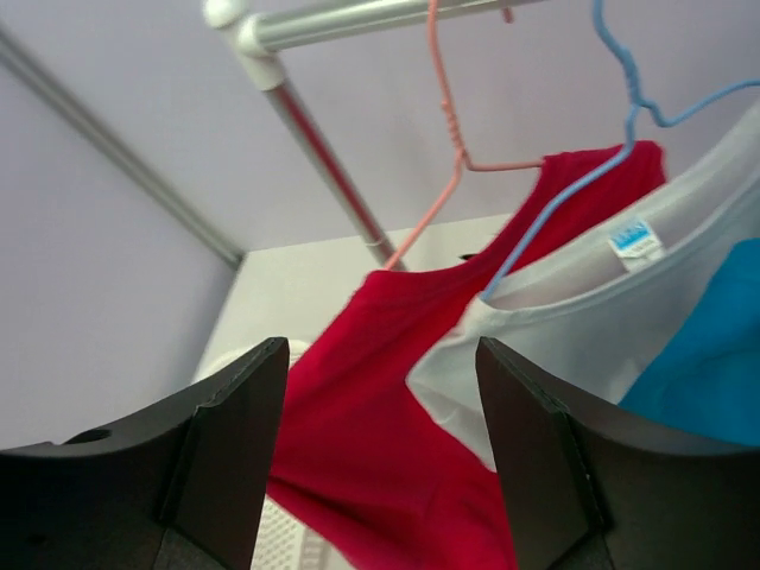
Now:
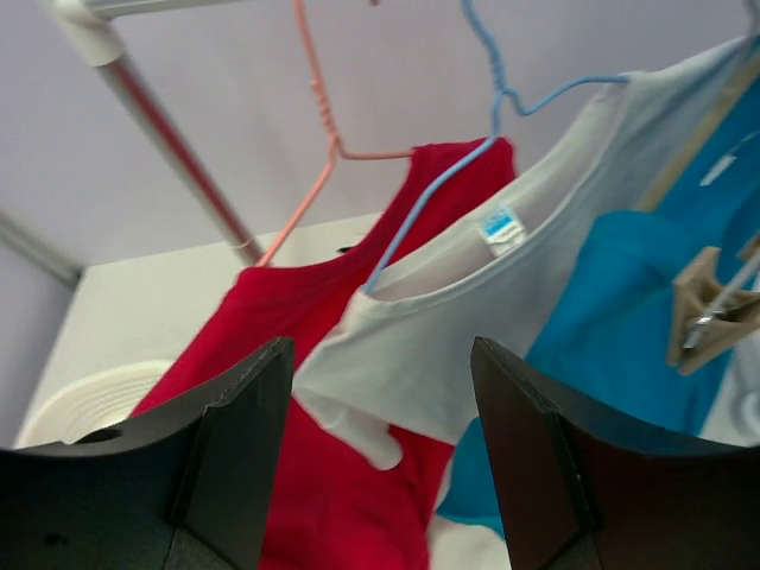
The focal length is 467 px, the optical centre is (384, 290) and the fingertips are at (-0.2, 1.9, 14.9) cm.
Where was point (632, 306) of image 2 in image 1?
out of view
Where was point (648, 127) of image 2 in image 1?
out of view
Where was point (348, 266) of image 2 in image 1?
[469, 273]
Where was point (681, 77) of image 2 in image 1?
out of view
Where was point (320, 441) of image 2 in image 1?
[434, 433]
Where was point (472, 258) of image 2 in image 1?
[600, 271]
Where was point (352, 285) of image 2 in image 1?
[471, 291]
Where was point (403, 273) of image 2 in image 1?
[523, 283]
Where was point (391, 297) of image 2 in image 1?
[509, 306]
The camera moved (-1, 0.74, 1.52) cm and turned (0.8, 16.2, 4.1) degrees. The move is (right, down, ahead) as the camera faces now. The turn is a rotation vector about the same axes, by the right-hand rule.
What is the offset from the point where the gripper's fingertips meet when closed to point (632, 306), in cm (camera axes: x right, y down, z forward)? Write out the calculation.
In image 1: out of view, so can't triangulate
Estimated depth ≈ 23.7 cm
Right of the camera = (x - centre x) × depth / focal length = (632 - 384) × 23.7 / 467 = 12.6 cm
Down from the camera = (y - centre y) × depth / focal length = (306 - 290) × 23.7 / 467 = 0.8 cm
Offset = (right, down, depth) - fingertips = (12.6, 0.8, 23.7) - (-0.2, 1.9, 14.9) = (12.8, -1.1, 8.8) cm
Between the fingers? no
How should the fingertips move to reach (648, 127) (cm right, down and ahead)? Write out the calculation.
In image 1: out of view, so can't triangulate
Estimated depth ≈ 29.5 cm
Right of the camera ≈ 16.9 cm
Down from the camera ≈ -10.4 cm
Offset = (right, down, depth) - fingertips = (16.9, -10.4, 29.5) - (-0.2, 1.9, 14.9) = (17.1, -12.3, 14.6) cm
Between the fingers? no
